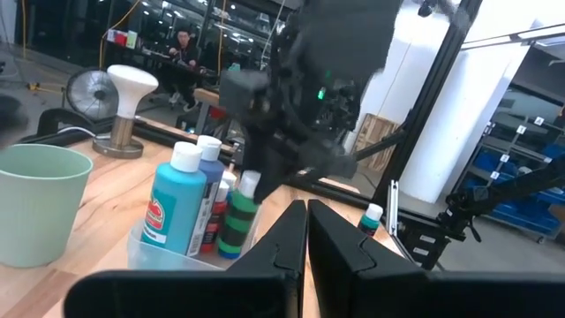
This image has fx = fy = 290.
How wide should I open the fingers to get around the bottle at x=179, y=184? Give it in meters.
I'd put it at 0.048 m.
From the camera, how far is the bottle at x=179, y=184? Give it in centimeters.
About 27.1 cm.
